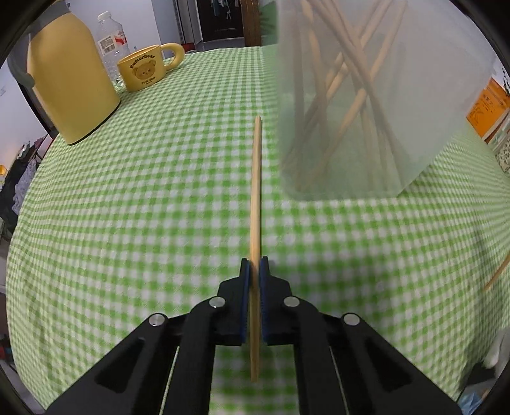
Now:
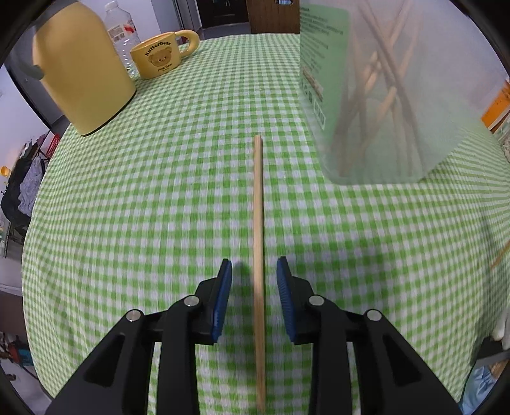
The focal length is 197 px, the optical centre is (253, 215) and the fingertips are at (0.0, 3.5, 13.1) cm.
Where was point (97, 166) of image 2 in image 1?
[81, 174]
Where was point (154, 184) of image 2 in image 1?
[138, 195]
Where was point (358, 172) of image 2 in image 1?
[320, 186]
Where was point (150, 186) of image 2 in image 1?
[133, 197]
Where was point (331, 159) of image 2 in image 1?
[286, 173]
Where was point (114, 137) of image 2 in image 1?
[99, 147]
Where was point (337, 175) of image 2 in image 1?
[294, 190]
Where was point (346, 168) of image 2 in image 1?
[305, 182]
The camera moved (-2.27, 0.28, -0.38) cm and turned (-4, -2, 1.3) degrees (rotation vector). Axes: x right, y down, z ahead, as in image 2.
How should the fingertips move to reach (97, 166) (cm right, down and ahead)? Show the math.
Same point in image 1: (81, 174)
Lens distortion: too large to triangulate
Depth by eye ≈ 19.8 cm
Right of the camera ≈ -21.2 cm
Down from the camera ≈ -6.7 cm
From the fingertips = (right, down, depth) − fingertips = (-21.2, -6.7, 19.8) − (0.0, 3.5, 13.1) = (-21.2, -10.2, 6.7) cm
If I closed now, would that point be between the fingertips? no
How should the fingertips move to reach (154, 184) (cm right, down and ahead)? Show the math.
Same point in image 1: (138, 195)
Lens distortion: too large to triangulate
Depth by eye ≈ 17.5 cm
Right of the camera ≈ -9.7 cm
Down from the camera ≈ -3.1 cm
From the fingertips = (right, down, depth) − fingertips = (-9.7, -3.1, 17.5) − (0.0, 3.5, 13.1) = (-9.7, -6.6, 4.4) cm
If I closed now, would that point be between the fingertips? no
